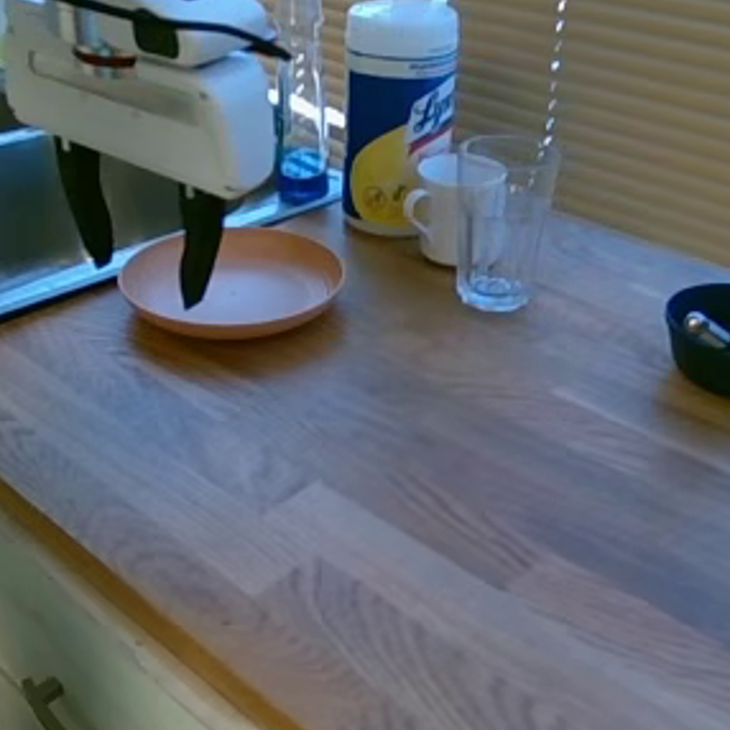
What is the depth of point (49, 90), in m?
0.635
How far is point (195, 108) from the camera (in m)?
0.571
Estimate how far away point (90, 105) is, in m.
0.619
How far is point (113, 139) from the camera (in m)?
0.621
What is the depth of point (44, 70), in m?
0.633
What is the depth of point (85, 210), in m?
0.683
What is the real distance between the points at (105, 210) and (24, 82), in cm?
9.7
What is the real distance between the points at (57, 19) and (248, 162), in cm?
13.2
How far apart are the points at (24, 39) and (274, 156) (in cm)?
18.0
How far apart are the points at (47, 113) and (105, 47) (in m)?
0.106
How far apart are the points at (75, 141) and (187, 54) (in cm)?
15.2
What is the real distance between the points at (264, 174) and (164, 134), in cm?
6.4
